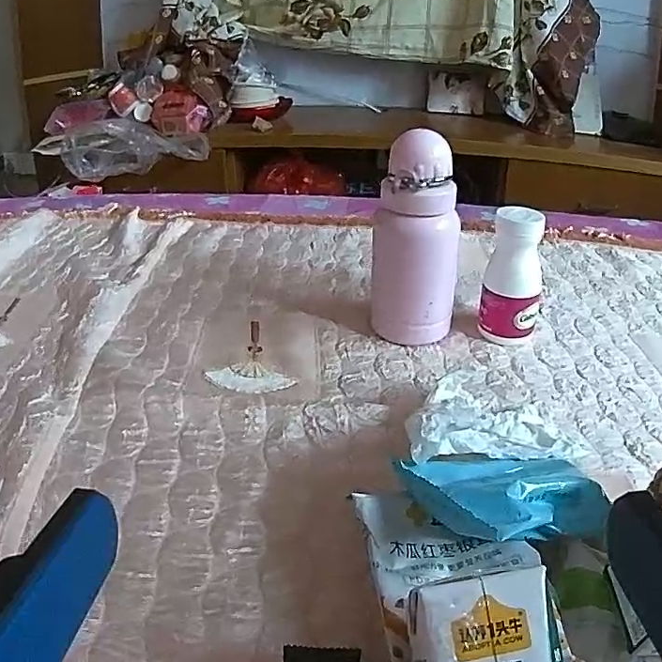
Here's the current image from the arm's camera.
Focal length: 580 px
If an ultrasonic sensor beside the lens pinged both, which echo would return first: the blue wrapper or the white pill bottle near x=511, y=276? the blue wrapper
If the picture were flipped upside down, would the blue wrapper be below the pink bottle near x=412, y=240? no
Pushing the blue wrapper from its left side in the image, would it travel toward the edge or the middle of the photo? the edge
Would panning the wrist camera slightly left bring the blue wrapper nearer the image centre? no
